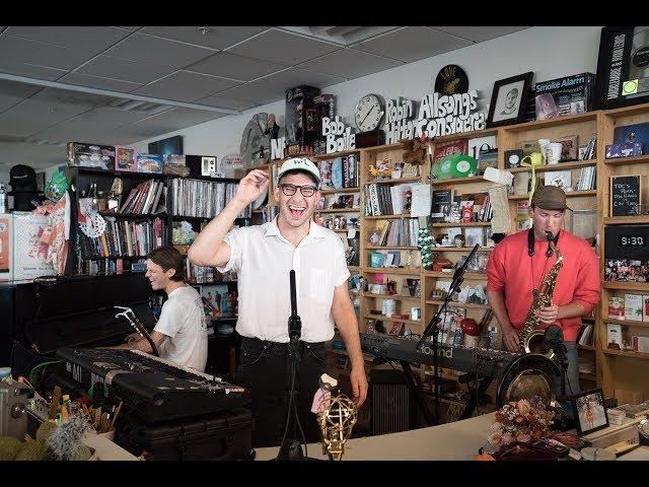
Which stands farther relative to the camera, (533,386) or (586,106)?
(586,106)

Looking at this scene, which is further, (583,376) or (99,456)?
(583,376)

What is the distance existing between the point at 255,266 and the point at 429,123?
10.7ft

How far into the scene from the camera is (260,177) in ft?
7.79

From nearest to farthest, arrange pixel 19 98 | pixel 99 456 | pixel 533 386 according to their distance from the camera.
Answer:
pixel 99 456
pixel 533 386
pixel 19 98

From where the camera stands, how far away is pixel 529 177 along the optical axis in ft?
15.6

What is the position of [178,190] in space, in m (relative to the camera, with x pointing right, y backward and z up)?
(-1.49, -6.15, 0.54)

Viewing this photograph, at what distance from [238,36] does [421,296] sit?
9.09 ft

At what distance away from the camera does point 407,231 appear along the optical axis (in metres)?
5.66

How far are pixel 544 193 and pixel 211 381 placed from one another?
7.50 feet

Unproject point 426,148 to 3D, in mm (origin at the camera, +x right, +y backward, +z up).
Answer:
(917, -5426, 854)

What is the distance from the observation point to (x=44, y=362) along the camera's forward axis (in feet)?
10.1

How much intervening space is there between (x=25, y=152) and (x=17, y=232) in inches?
342

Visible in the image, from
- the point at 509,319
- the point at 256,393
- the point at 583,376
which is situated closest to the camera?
the point at 256,393

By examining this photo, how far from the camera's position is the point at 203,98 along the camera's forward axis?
7477mm

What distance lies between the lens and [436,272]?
536 centimetres

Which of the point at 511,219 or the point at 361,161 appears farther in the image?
the point at 361,161

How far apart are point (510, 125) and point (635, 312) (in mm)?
1683

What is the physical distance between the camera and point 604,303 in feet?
13.9

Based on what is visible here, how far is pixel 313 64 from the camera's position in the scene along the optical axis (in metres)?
5.91

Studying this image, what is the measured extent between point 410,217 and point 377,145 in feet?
2.60

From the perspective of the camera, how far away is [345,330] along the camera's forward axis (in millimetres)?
2854

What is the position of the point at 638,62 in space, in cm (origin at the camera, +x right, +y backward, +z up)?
(215, -412, 124)
